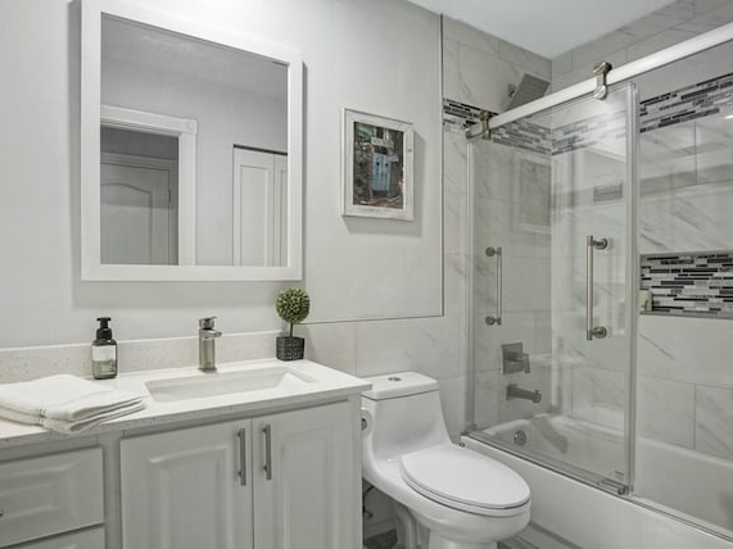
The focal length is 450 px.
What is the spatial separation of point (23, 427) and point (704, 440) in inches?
96.1

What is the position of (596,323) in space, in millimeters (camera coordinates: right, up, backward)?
(907, -195, -1768)

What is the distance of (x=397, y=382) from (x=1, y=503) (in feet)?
4.23

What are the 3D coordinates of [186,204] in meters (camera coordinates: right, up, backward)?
(-0.61, 0.24, -1.52)

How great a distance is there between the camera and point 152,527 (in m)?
1.03

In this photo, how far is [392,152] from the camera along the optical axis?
2000 mm

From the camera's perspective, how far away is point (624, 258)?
5.43ft

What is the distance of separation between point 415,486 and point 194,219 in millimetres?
1171

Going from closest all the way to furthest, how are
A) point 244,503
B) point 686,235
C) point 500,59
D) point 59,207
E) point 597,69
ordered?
point 244,503, point 59,207, point 597,69, point 686,235, point 500,59

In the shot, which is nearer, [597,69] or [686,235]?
[597,69]

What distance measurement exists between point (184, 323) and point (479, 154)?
5.16ft

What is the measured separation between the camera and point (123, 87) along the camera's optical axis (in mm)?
1426

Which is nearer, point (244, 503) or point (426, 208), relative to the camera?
point (244, 503)

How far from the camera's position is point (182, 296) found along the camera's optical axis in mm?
1530

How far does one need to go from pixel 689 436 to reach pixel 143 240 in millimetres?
2377

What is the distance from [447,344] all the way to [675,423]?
1.08 m

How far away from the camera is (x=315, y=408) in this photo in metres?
1.25

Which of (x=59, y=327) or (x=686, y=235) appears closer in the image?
(x=59, y=327)

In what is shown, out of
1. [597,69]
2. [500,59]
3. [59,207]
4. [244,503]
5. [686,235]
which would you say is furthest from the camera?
[500,59]

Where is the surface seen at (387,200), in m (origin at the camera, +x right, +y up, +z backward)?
(0.09, 0.33, -1.98)

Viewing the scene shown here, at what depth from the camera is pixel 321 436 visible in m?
1.26

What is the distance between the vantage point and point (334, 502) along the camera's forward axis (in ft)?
4.19

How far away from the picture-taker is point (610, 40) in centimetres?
234
